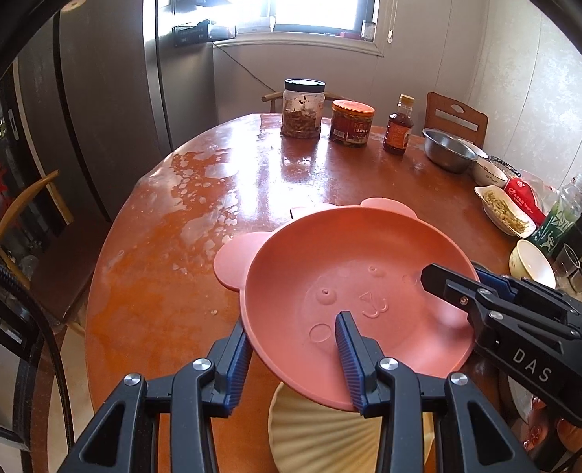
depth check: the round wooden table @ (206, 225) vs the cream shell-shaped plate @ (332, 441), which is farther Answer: round wooden table
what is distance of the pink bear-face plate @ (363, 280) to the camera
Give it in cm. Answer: 15.7
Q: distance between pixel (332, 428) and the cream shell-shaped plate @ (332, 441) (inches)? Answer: 0.5
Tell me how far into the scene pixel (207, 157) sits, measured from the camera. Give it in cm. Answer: 46.5
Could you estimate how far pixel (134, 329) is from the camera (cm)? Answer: 20.5
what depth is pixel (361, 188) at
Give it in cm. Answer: 40.6
